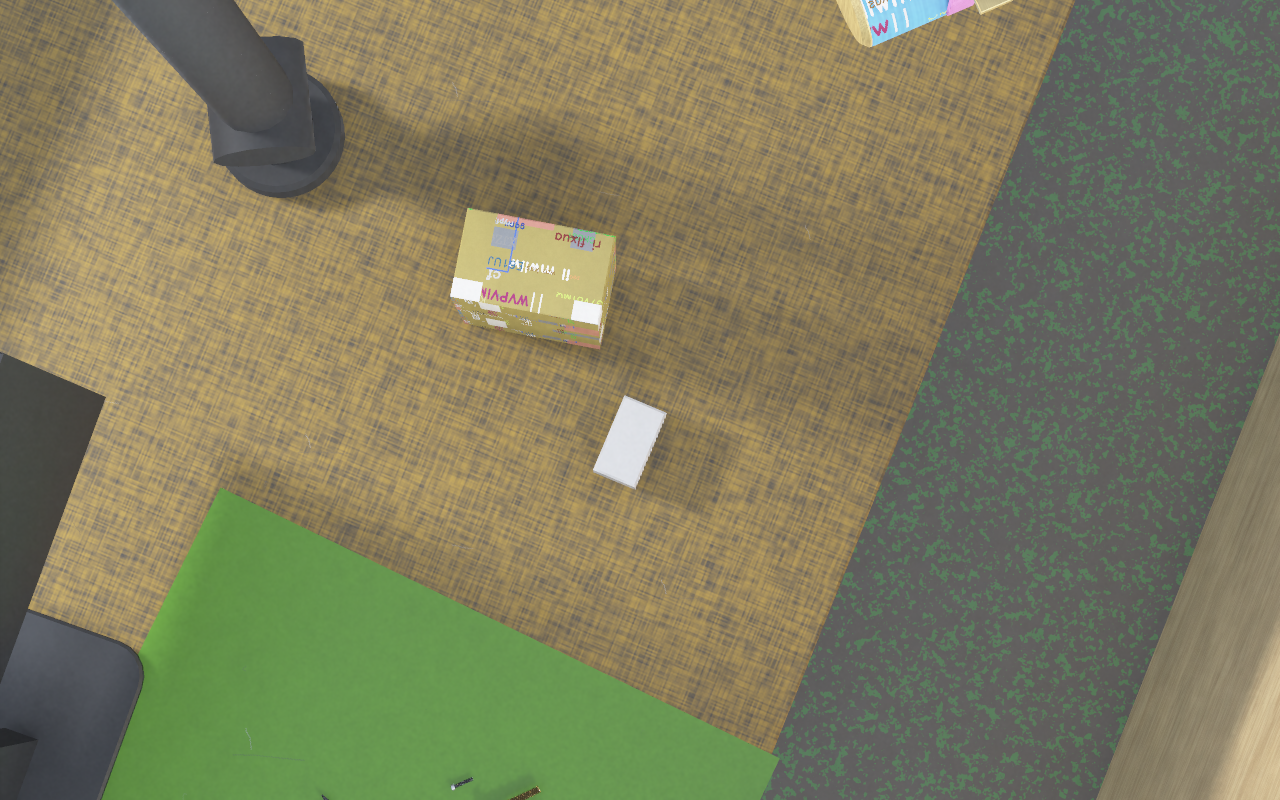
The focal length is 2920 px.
depth of the spot at [70, 796]: 2.0 metres
viewer distance to the block at [629, 442]: 2.0 metres
distance camera to the box at [534, 278]: 1.9 metres
